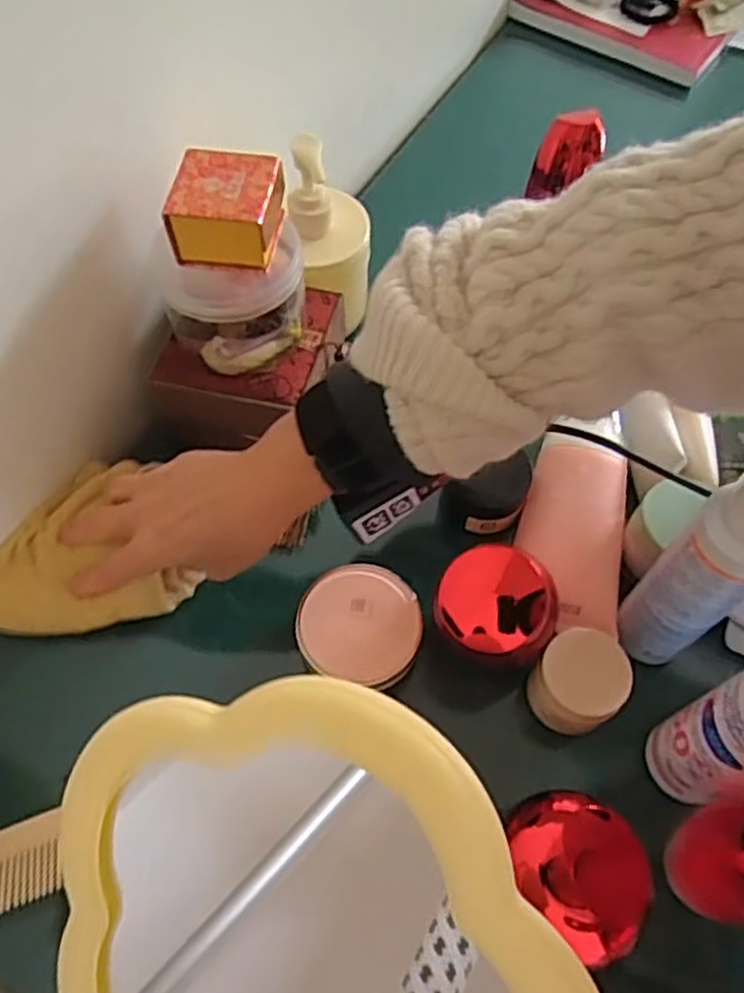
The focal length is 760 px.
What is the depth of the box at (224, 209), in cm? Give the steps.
Opposite edges: (162, 211), (286, 211)
Actual size ~ 6.8 cm
Size in the image = 286 - 162 = 124 px
Depth = focal length * actual size / size in the image = 760 * 6.8 / 124 = 41.7 cm
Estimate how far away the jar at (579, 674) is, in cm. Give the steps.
Opposite edges: (578, 626), (578, 735)
Actual size ~ 6.1 cm
Size in the image = 735 - 626 = 109 px
Depth = focal length * actual size / size in the image = 760 * 6.1 / 109 = 42.5 cm
